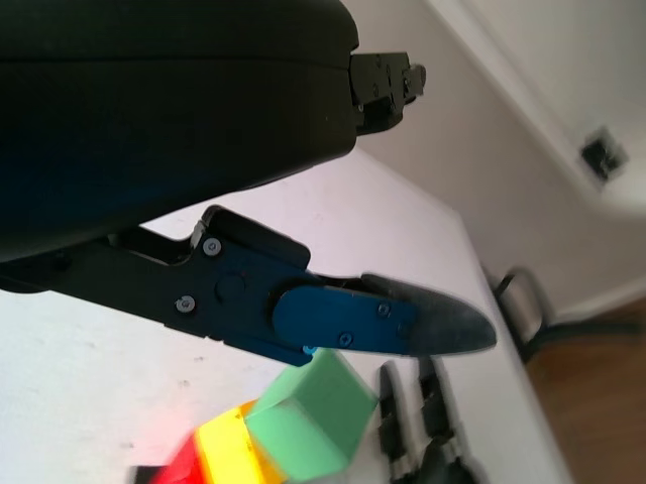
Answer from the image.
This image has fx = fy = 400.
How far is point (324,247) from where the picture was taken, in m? 0.468
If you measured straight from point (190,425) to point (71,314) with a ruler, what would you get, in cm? 11.2
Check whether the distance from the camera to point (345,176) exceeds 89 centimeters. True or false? False
